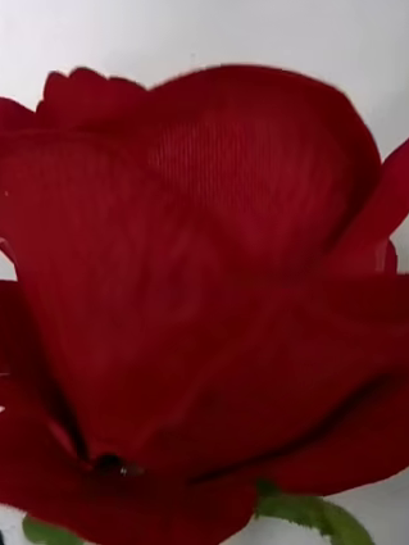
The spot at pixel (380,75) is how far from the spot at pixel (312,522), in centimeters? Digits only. 11.5
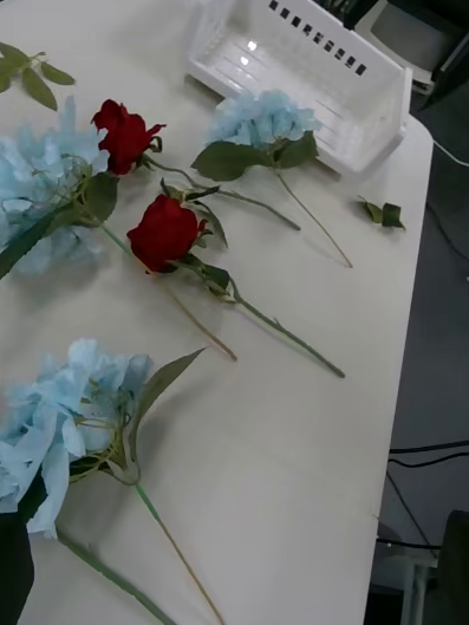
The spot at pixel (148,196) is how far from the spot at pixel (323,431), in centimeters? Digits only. 35.1
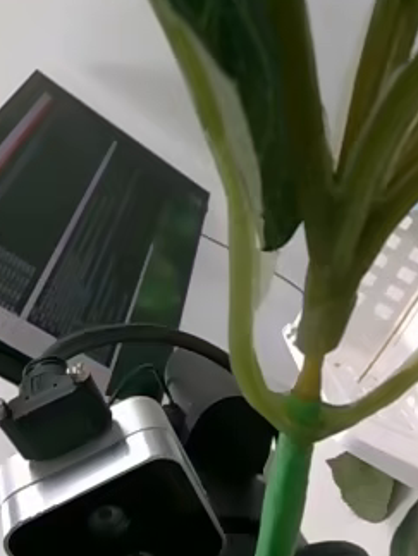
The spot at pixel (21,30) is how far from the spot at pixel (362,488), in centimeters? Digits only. 173.8
